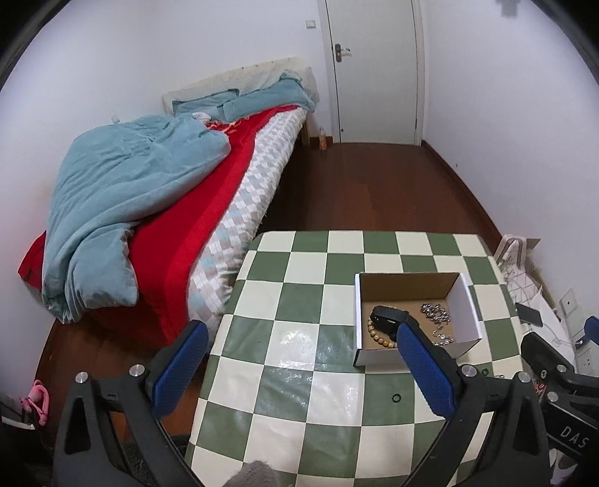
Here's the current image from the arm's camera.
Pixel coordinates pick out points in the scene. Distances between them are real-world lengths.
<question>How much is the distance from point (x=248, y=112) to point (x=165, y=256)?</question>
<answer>about 150.3 cm</answer>
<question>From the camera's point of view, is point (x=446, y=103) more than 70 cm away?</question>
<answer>yes</answer>
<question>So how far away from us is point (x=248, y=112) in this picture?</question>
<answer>about 147.5 cm</answer>
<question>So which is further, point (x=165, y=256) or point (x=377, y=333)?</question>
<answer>point (x=165, y=256)</answer>
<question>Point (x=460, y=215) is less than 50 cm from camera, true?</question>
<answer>no</answer>
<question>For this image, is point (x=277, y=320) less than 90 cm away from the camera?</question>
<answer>yes</answer>
